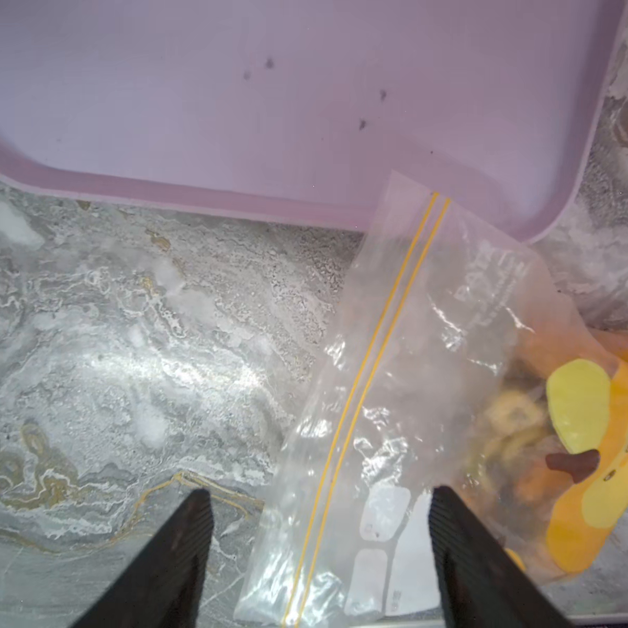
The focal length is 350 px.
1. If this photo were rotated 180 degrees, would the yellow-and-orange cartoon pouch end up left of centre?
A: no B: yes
B
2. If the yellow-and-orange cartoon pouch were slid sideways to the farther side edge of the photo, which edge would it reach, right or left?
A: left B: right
A
